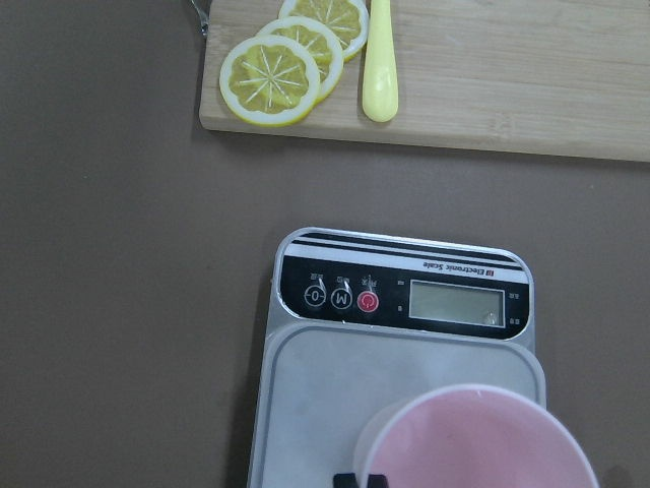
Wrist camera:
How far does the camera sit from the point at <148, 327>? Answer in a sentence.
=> In camera coordinates, the point at <148, 327> has a depth of 26.4 centimetres.
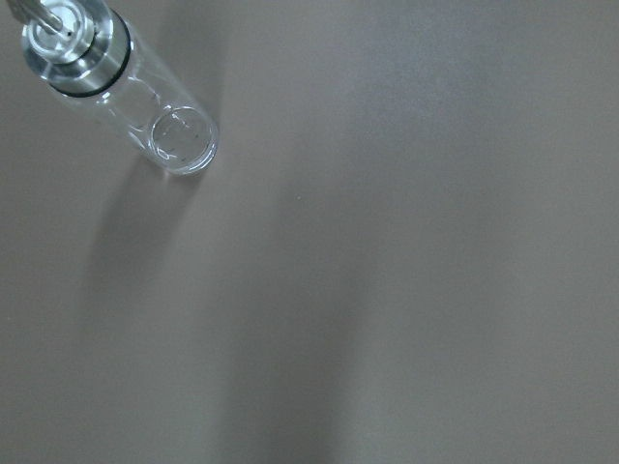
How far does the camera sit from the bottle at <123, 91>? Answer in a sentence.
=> In camera coordinates, the bottle at <123, 91> has a depth of 25.0 centimetres.
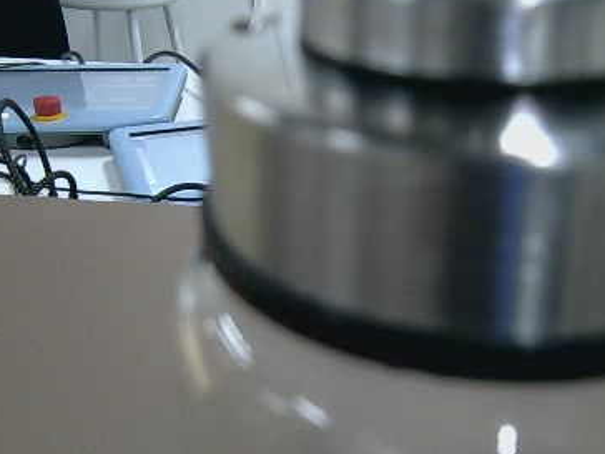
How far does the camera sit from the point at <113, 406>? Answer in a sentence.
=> In camera coordinates, the point at <113, 406> has a depth of 31.8 centimetres.
